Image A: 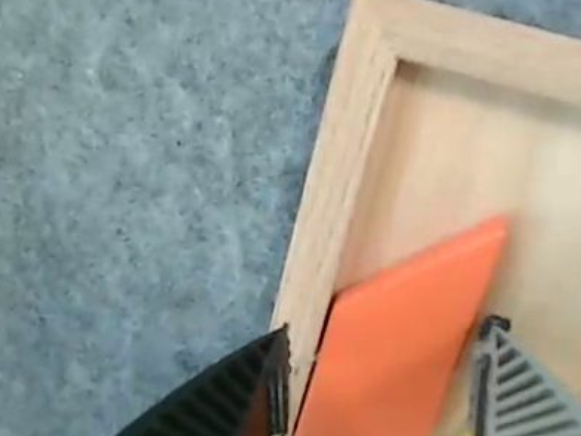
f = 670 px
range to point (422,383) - 126 millimetres
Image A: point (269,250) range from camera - 135 millimetres
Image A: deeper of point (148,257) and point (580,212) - Point (148,257)
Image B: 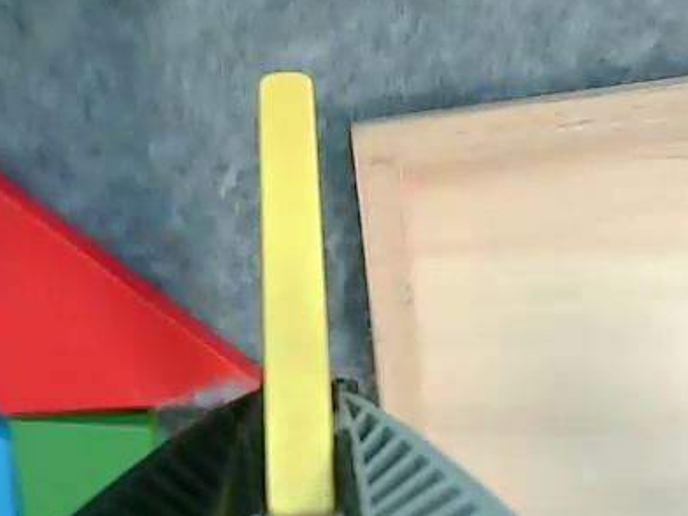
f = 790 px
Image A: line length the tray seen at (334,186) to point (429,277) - 24 millimetres
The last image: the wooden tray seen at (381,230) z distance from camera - 174 millimetres
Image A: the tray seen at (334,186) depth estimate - 119 millimetres
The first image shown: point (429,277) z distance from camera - 121 millimetres
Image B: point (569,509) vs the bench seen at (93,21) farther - Point (569,509)
